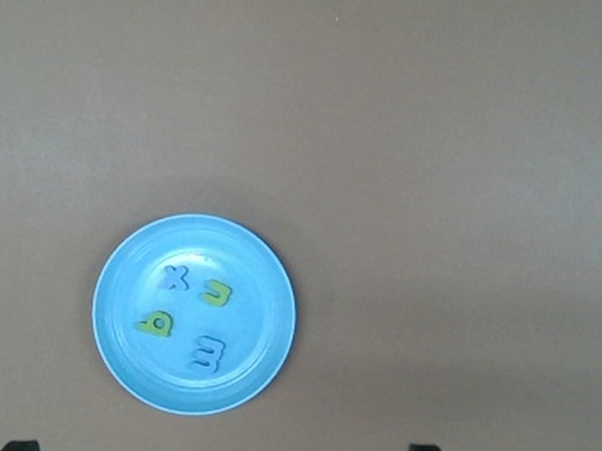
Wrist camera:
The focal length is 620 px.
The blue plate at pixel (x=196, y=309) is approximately 0.199 metres in width.
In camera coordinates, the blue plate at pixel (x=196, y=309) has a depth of 0.629 metres.
